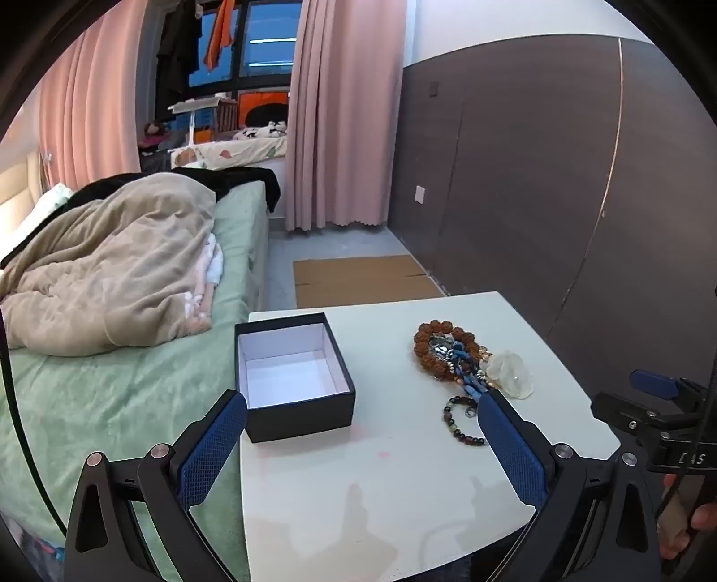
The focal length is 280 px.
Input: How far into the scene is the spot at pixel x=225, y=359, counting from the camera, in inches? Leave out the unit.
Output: 12.8
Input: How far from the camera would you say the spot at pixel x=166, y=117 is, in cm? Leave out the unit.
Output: 145.2
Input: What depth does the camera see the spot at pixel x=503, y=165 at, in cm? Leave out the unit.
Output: 78.4
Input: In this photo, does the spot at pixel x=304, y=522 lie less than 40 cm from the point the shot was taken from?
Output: yes
